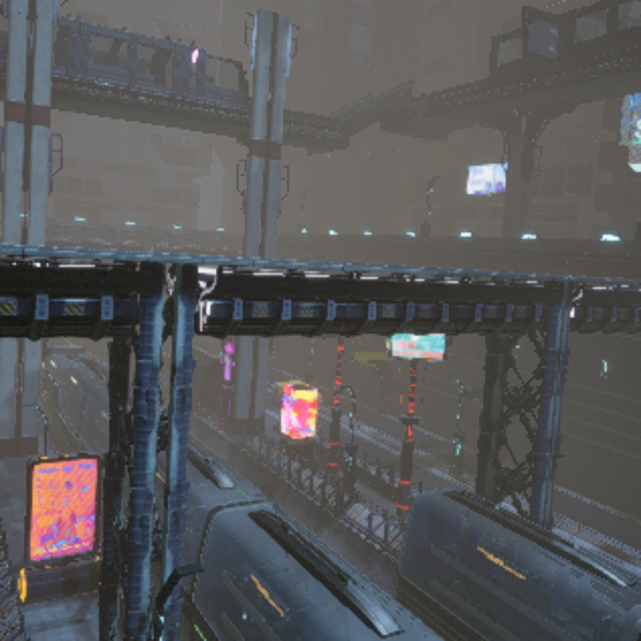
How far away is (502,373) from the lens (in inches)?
969

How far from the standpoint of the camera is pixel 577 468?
36778 mm

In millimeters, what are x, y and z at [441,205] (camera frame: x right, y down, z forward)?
(12745, -12322, 68157)

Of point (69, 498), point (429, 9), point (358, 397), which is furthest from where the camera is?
point (429, 9)

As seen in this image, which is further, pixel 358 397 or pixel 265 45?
pixel 358 397

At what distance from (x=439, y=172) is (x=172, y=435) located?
2299 inches

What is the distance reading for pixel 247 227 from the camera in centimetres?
4108

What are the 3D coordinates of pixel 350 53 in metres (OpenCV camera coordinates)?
(3.63, -32.79, 78.00)

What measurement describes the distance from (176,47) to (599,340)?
29.7 metres

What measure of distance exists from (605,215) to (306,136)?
26956mm

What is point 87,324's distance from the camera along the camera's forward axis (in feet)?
47.9

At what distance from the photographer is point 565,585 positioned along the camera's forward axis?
60.8 ft

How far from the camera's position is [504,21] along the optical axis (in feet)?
201

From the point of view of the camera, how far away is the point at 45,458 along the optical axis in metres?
22.0

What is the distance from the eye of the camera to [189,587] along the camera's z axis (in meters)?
19.6

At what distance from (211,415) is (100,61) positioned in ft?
82.8

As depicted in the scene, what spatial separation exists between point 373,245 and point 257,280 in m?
38.9

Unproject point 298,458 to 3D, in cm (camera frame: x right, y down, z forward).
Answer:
(-134, 791, 3794)

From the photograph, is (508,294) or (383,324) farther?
(508,294)

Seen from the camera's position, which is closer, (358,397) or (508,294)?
(508,294)

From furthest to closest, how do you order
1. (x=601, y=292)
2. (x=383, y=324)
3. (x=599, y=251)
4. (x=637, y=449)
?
(x=599, y=251) → (x=637, y=449) → (x=601, y=292) → (x=383, y=324)

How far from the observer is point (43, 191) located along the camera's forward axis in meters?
34.5

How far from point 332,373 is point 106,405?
28.9 metres
